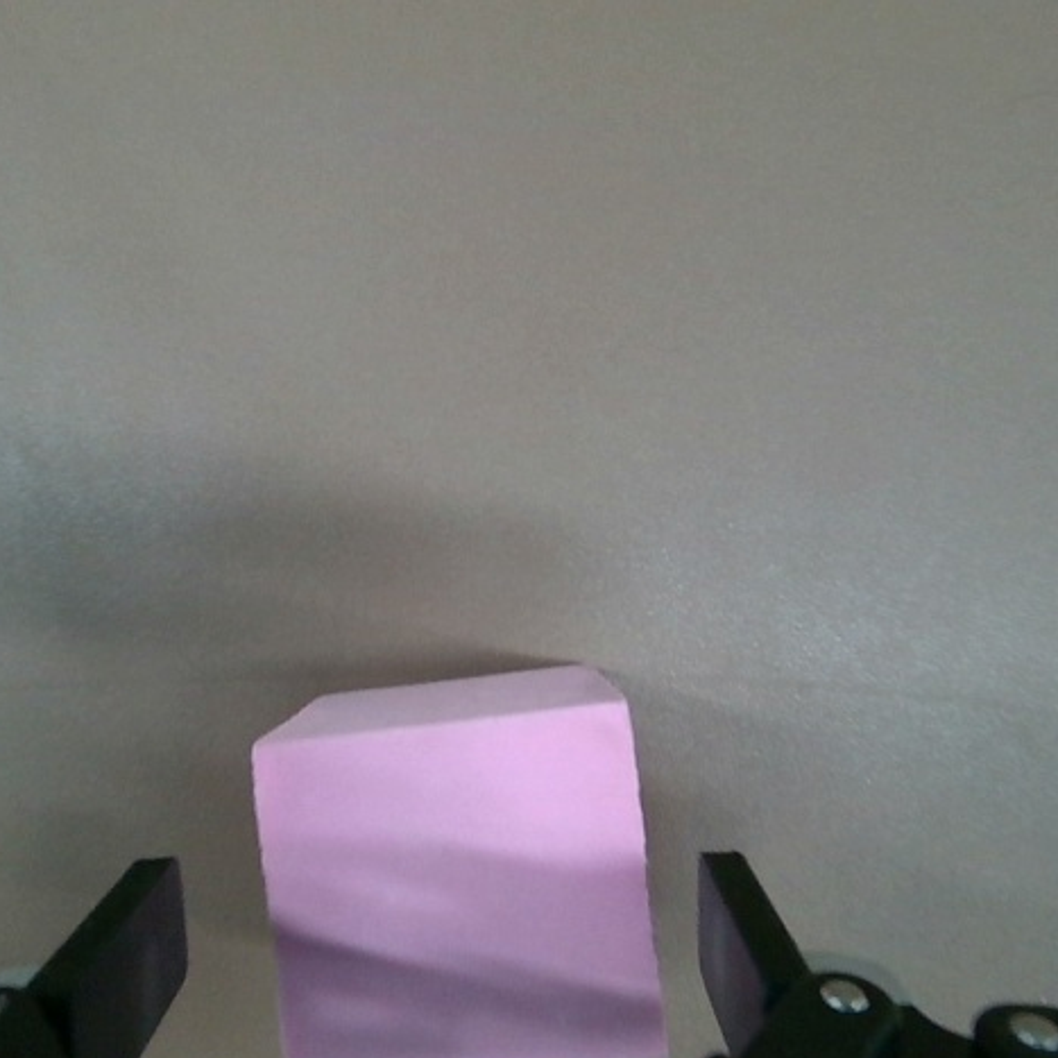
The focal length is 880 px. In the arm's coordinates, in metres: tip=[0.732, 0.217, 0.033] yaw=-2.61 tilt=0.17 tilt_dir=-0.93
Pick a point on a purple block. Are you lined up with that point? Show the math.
Purple block: pixel (454, 825)
Going straight down, the gripper lands at: (444, 866)
Gap right in the picture ≈ 0.004 m
Gap up in the picture ≈ 0.014 m
Picture right, in the arm's axes = (cos(yaw), sin(yaw)) = (cos(-2.61), sin(-2.61)) = (-0.862, -0.507)
Picture up, in the arm's axes = (-sin(yaw), cos(yaw)) = (0.507, -0.862)
Move = gap right * picture right + gap up * picture up = 0.004 * (-0.862, -0.507) + 0.014 * (0.507, -0.862) = (0.004, -0.014) m
Target = tip + move = (0.732, 0.217) + (0.004, -0.014) = (0.736, 0.203) m
Distance to move = sqrt(0.004^2 + (-0.014)^2) = 0.015 m
Lined up (within 0.02 m)? 0.015 < 0.02, so yes
